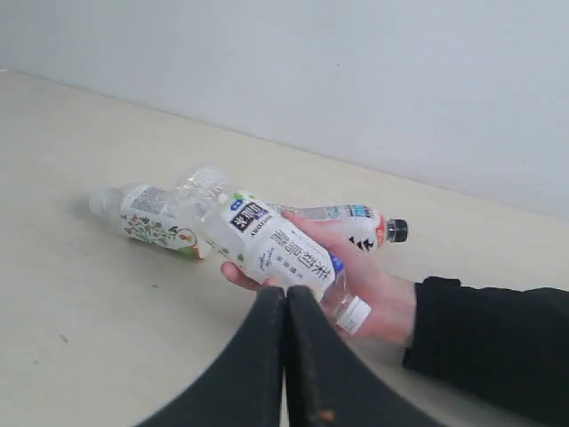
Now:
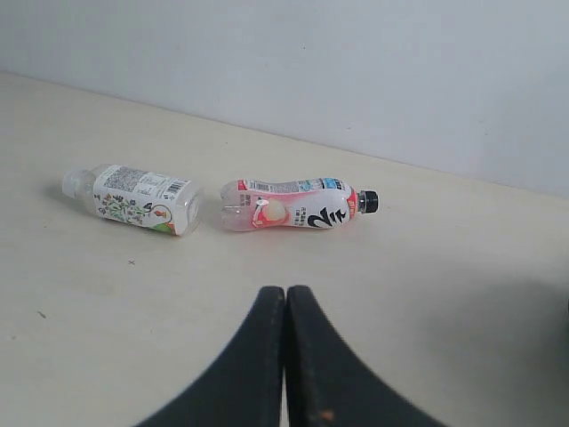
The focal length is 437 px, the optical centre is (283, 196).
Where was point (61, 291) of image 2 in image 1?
[85, 315]
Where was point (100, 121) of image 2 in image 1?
[128, 134]
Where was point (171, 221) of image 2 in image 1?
[195, 245]
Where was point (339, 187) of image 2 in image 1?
[368, 215]
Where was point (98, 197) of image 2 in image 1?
[124, 217]
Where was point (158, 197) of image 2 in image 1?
[184, 220]
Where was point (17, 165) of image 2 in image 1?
[45, 178]
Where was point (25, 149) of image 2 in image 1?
[53, 161]
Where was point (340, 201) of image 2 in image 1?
[369, 230]
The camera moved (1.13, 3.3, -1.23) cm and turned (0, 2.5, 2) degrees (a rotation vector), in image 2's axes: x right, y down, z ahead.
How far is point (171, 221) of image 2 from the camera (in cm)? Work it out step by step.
Same point in image 1: (195, 245)
Lens distortion: small
With the camera's turn undone = (195, 245) rotated by (0, -2.5, -2) degrees = (177, 249)
Disparity in y = 249 - 221 = 28 px
Pixels from centre = 249 - 196 = 53 px
Depth = (focal length × move down - pixels from centre × move ahead) / disparity = (437 × 3.3 - 53 × (-1.23)) / 28 = (1442.1 - (-65.19)) / 28 = 1507.29 / 28 = 53.8 cm
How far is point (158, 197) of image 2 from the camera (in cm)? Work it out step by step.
Same point in image 1: (184, 220)
Lens distortion: small
With the camera's turn undone = (184, 220) rotated by (0, -2.5, -2) degrees = (165, 224)
Disparity in y = 224 - 197 = 27 px
Pixels from centre = 224 - 196 = 28 px
Depth = (focal length × move down - pixels from centre × move ahead) / disparity = (437 × 3.3 - 28 × (-1.23)) / 27 = (1442.1 - (-34.44)) / 27 = 1476.54 / 27 = 54.7 cm
